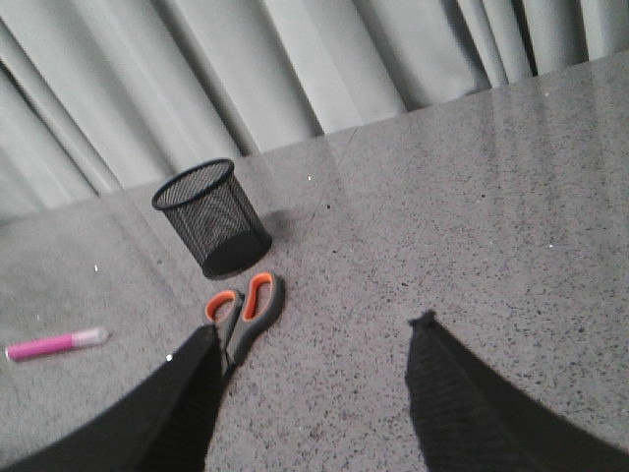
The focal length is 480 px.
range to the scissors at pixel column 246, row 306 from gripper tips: 31.6 cm
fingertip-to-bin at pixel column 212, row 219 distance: 37.6 cm
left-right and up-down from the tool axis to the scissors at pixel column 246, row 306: left by 6.0 cm / down by 14.4 cm
